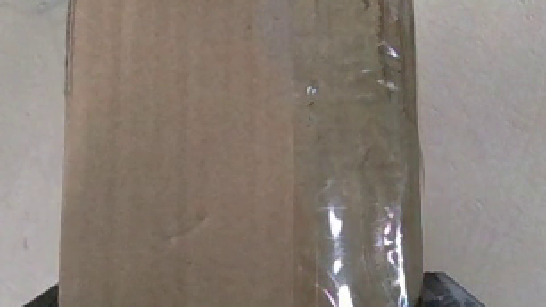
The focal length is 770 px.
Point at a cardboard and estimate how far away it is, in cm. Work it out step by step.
Pixel: (239, 263)
Edge pixels: (61, 265), (420, 265)
Size in the image = 420 - 61 = 359 px
Physical size ≈ 5.8 cm
Depth = focal length * physical size / size in the image = 770 * 5.8 / 359 = 12.4 cm
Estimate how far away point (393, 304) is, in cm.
12.5
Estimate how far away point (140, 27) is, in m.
0.127
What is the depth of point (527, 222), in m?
0.303
